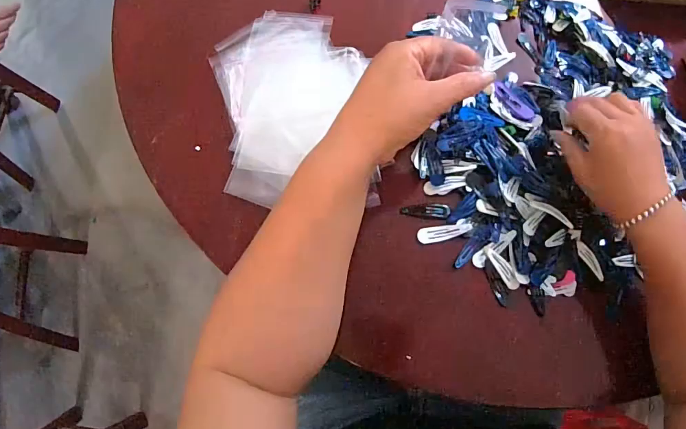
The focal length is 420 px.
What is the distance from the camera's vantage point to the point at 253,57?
1.350ft

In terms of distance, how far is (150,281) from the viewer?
1.192 meters

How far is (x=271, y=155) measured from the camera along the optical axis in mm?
380

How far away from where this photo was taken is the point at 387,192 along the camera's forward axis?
0.380m

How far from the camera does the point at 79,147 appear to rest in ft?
4.230

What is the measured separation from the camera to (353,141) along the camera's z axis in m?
0.287

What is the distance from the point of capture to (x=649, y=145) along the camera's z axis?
0.278m

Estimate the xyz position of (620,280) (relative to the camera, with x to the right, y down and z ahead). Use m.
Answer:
(0.265, 0.072, 0.345)

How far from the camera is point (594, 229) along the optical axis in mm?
356

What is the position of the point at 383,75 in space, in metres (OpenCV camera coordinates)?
(0.027, -0.099, 0.289)

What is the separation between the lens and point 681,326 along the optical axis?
0.256m
